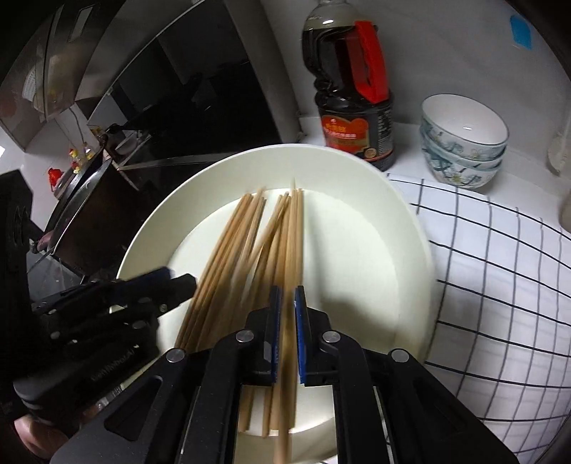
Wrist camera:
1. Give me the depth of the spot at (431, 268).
The spot at (431, 268) sits about 0.107 m away.
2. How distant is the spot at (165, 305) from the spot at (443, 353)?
Best guess: 0.220 m.
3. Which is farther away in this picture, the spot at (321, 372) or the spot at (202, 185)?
I'd go with the spot at (202, 185).
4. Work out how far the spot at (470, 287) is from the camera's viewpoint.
Maybe 0.157 m.
